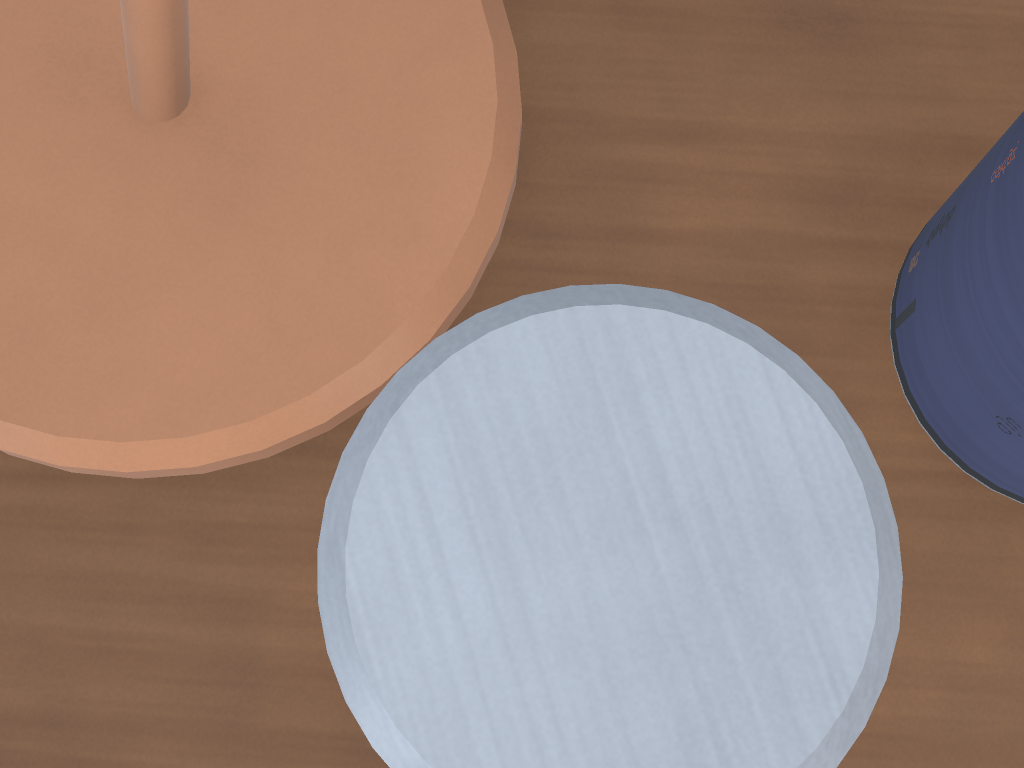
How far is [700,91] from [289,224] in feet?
0.312

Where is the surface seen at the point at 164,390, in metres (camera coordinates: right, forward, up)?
(-0.068, 0.271, -0.001)

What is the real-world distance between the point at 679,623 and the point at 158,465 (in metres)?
0.136

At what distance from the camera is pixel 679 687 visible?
168mm

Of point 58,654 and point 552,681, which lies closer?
point 552,681

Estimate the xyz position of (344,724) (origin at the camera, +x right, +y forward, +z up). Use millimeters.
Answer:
(-33, 274, -67)

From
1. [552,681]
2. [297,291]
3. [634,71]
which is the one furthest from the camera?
[634,71]

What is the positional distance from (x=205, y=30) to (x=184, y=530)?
103 mm

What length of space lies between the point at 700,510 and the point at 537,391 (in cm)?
2.5

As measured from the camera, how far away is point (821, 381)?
180 millimetres

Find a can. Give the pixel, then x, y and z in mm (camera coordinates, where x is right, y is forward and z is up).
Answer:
[609, 546], at (12, 172, -20)

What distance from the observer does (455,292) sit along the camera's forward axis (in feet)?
0.916

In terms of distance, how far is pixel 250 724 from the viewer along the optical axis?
0.899 ft

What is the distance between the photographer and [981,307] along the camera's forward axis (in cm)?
23.5

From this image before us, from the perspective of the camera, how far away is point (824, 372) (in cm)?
29.0

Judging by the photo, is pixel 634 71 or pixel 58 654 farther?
pixel 634 71

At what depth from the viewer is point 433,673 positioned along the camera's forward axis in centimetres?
16.9

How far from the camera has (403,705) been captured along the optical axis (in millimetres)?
168
